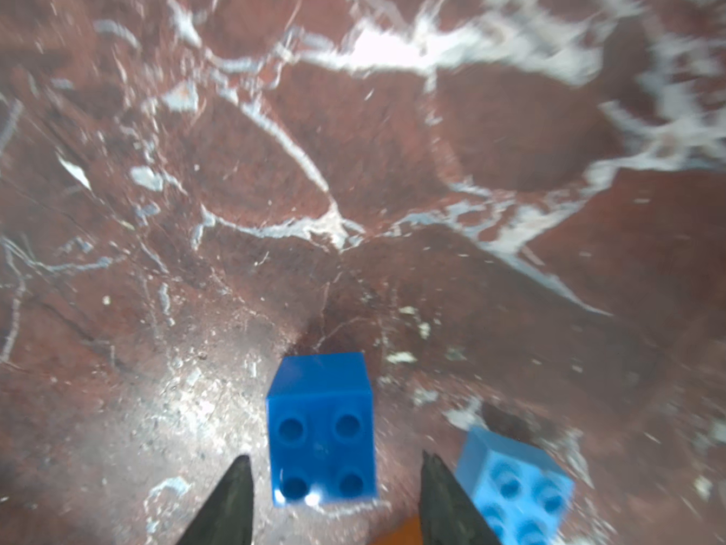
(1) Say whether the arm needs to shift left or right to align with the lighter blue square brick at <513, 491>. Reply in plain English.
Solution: In the photo, the lighter blue square brick at <513, 491> is found to the right of the gripper.
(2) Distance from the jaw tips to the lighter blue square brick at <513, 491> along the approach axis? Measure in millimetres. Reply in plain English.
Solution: Along where the gripper points, the separation between its tips and the lighter blue square brick at <513, 491> is 21 mm.
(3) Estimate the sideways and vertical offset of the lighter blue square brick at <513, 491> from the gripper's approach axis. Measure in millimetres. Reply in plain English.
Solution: The in-plane displacement from the gripper axis to the lighter blue square brick at <513, 491> amounts to 63 mm to the right and 38 mm down.
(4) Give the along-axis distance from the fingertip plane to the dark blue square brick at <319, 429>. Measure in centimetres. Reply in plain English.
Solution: The fingertips would draw level with the dark blue square brick at <319, 429> after a forward move of 1.3 cm.
